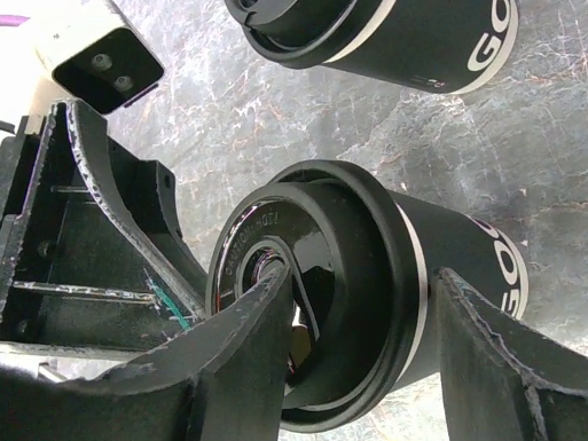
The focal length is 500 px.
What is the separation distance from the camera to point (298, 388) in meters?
0.139

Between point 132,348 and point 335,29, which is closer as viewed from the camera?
point 335,29

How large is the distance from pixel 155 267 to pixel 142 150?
0.399 meters

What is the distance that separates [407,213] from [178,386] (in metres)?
0.114

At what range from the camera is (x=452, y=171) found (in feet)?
0.822

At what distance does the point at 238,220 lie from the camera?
177 mm

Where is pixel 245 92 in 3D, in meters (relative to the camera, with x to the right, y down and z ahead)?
(-0.037, -0.104, 0.414)

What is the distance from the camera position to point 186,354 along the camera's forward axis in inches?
3.38

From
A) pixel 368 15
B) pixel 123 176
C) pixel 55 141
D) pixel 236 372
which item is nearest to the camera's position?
pixel 236 372

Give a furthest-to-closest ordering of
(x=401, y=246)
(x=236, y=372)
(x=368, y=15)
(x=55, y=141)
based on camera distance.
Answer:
(x=55, y=141) → (x=368, y=15) → (x=401, y=246) → (x=236, y=372)

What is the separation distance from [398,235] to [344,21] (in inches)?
2.92

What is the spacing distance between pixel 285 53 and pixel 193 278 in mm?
115

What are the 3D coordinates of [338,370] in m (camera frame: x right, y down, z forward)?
(0.013, 0.042, 0.137)

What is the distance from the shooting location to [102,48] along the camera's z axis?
0.784ft

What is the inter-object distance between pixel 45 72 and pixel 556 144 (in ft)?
0.745

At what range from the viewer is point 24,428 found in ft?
0.132

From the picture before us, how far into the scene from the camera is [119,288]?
19.9 centimetres

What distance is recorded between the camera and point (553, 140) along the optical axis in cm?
20.9

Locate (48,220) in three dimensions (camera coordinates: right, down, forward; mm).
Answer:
(-93, 0, 206)

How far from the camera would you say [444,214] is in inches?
7.14

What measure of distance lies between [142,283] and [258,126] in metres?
0.223

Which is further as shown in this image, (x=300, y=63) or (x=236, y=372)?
(x=300, y=63)

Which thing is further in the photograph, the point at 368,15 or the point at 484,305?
the point at 368,15
